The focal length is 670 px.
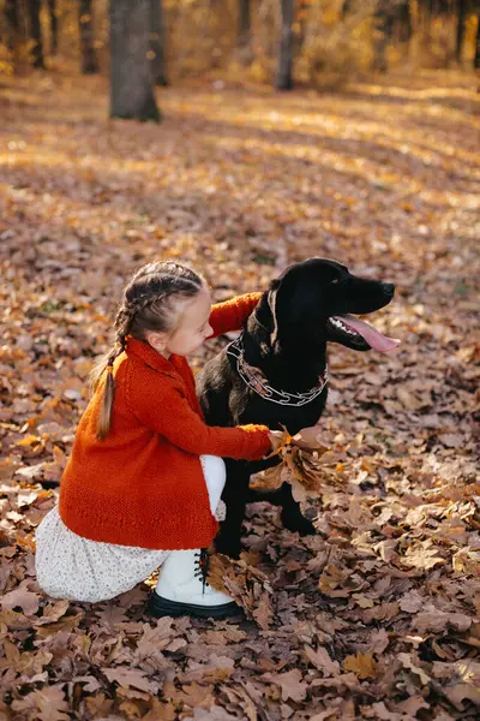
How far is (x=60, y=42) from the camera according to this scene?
33.6 metres

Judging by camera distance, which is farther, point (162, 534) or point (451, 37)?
point (451, 37)

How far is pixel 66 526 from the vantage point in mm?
3141

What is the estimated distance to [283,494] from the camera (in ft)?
12.8

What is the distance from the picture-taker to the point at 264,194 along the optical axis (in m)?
9.80

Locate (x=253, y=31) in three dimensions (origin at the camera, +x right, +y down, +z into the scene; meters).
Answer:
(0.65, -15.35, 31.22)

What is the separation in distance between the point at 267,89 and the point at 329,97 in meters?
2.90

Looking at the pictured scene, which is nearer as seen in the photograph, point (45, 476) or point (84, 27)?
point (45, 476)

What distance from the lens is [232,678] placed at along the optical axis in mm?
2883

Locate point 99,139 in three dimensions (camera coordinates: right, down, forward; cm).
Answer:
(-269, -419, 1272)

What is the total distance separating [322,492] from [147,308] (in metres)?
1.99

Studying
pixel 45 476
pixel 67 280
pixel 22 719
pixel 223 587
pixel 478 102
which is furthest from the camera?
pixel 478 102

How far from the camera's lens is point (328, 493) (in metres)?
4.28

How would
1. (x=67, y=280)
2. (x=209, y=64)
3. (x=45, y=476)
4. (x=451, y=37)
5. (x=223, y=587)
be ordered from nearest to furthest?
(x=223, y=587), (x=45, y=476), (x=67, y=280), (x=209, y=64), (x=451, y=37)

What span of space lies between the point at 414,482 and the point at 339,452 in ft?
1.87

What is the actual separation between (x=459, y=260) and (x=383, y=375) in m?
3.34

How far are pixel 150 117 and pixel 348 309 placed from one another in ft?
41.2

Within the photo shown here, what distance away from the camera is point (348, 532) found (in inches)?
154

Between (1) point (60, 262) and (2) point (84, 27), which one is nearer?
(1) point (60, 262)

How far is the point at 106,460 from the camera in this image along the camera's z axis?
2.97 meters

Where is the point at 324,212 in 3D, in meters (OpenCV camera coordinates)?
(1.20, -2.10, 9.47)

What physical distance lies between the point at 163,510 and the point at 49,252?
4.99m

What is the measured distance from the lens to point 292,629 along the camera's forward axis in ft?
10.4
